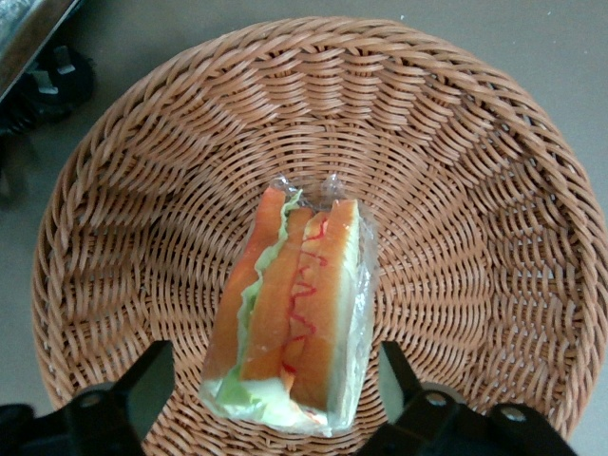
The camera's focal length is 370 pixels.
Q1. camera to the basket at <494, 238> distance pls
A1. Somewhere near 0.221 metres.

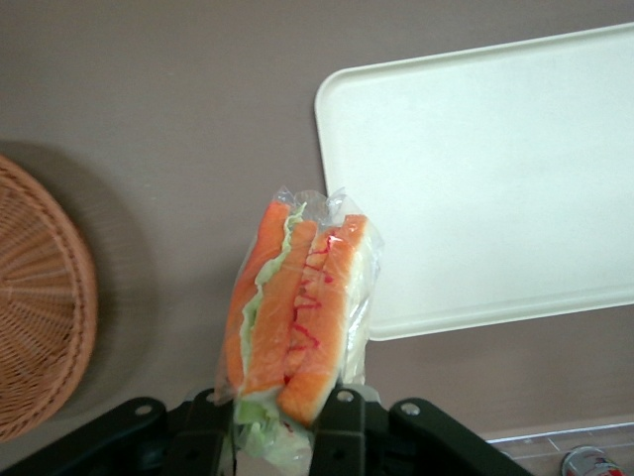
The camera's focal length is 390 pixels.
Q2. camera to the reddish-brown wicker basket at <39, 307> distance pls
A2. Somewhere near 0.382 metres.

